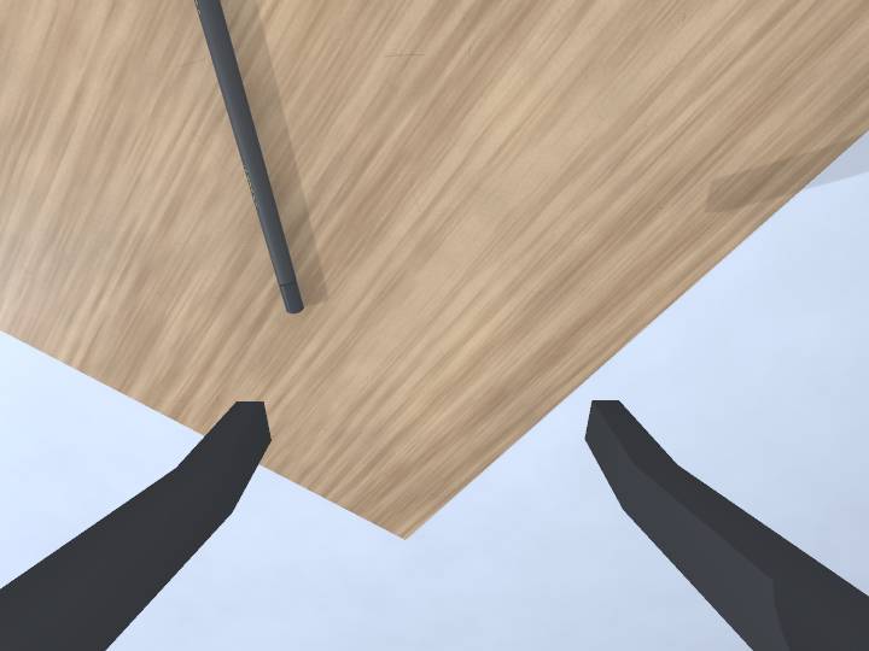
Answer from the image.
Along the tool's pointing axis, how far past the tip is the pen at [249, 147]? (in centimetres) Roughly 8.3cm.
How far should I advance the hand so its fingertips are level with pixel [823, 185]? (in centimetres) Roughly 9.7cm ahead of the tips.
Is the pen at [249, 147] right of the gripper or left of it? Left, judging by the image.
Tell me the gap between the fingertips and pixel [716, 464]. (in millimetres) Looks like 230mm.
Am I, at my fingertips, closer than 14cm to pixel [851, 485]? No
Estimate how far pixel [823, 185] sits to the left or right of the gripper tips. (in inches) Around 6.8in right.
